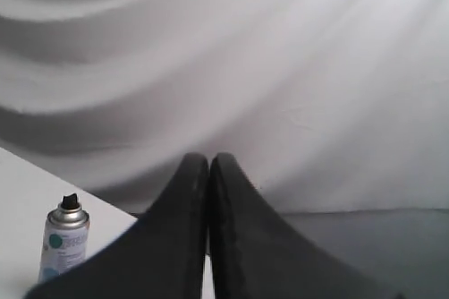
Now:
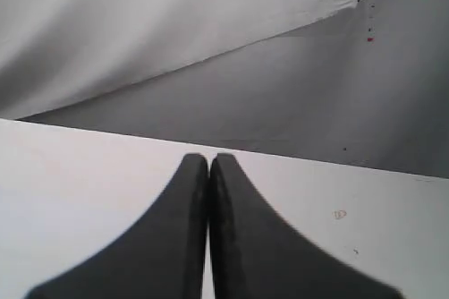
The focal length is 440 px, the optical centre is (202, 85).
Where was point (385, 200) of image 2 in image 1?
out of view
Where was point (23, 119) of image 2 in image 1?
hidden
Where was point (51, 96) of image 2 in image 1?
hidden
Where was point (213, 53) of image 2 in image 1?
[358, 205]
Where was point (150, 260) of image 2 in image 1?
on the gripper
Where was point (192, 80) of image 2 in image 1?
[330, 226]
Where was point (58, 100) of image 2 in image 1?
hidden
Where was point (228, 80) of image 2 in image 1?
[370, 237]
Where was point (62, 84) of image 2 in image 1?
hidden
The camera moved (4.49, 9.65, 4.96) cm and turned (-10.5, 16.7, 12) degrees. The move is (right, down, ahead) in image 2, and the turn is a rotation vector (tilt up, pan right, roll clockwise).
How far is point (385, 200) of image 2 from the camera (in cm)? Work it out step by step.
In image 1: out of view, so can't triangulate
Depth by eye ≈ 59.5 cm
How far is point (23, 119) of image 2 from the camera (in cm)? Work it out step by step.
In image 1: hidden, so can't triangulate
Depth by eye ≈ 109.0 cm
